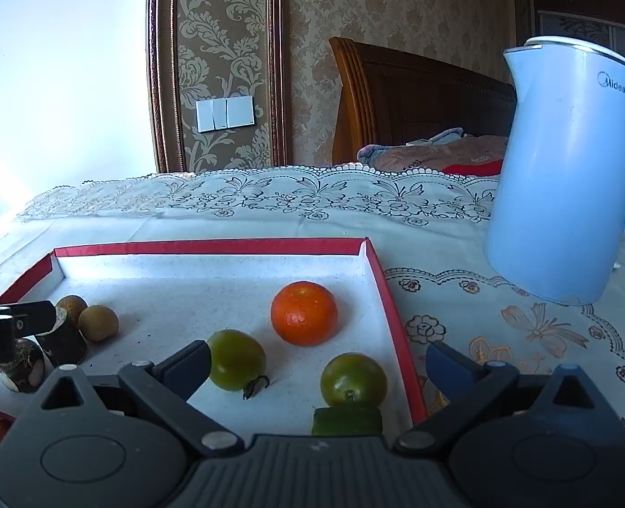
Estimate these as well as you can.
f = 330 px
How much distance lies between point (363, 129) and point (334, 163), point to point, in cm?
18.3
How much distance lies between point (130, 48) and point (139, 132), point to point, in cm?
24.1
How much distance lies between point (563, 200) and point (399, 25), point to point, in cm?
137.5
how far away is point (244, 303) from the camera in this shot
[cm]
24.9
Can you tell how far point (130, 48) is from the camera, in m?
0.662
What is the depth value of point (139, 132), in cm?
77.4
